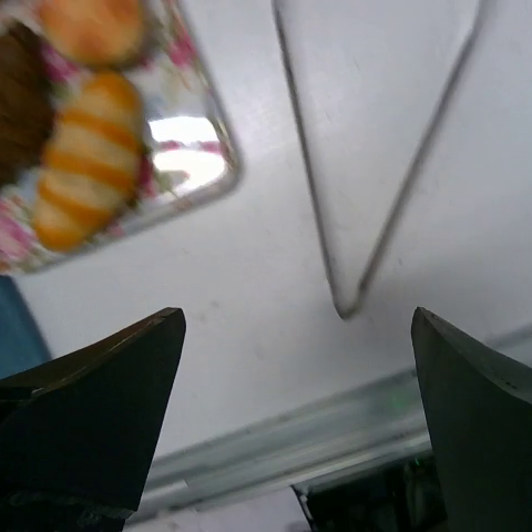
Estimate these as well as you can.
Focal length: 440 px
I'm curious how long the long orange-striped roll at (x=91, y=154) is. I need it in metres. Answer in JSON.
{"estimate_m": 0.118}

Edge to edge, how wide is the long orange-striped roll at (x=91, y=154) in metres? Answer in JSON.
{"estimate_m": 0.062}

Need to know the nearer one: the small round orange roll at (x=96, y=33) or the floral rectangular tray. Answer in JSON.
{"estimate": "small round orange roll"}

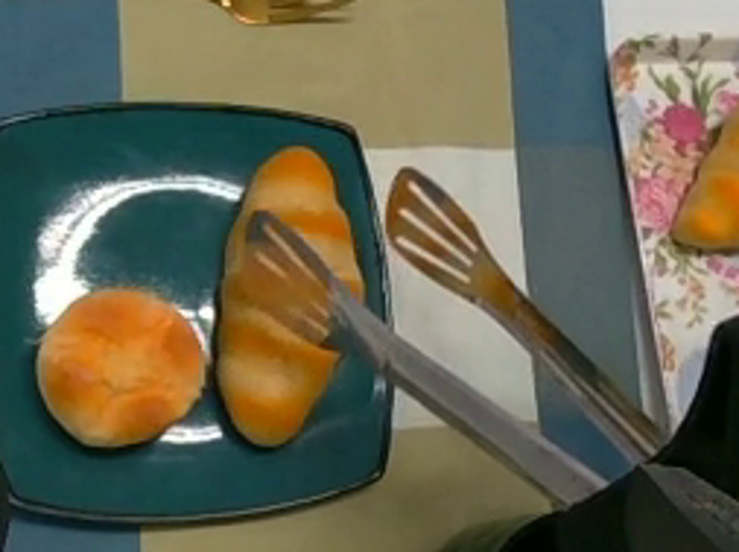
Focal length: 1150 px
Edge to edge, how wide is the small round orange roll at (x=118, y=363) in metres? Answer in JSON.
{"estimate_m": 0.065}

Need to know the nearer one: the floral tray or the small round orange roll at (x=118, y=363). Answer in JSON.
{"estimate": "small round orange roll"}

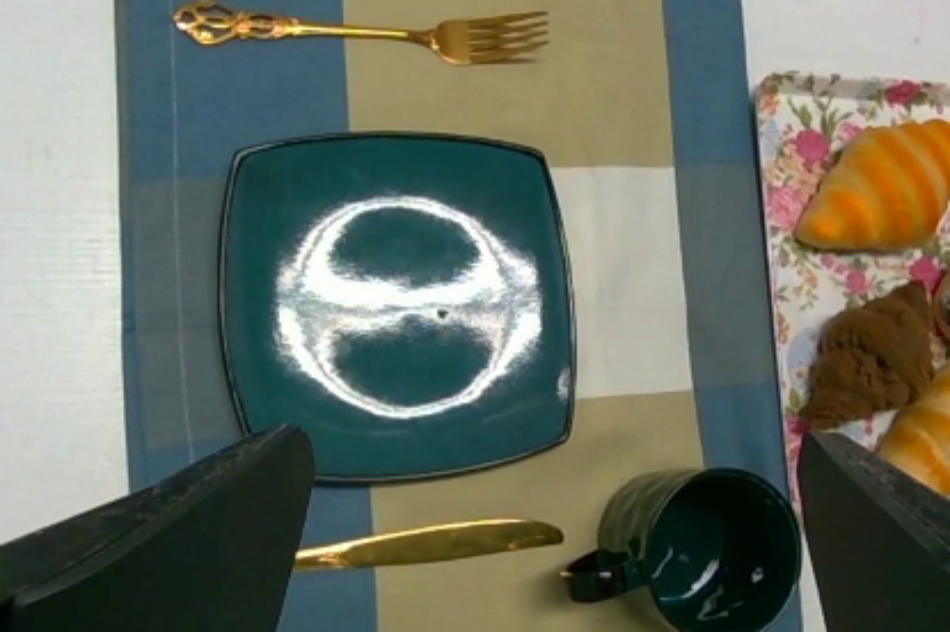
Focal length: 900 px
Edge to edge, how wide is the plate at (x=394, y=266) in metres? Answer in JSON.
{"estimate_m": 0.183}

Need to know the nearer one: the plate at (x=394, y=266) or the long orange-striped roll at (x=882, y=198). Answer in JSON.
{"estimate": "plate"}

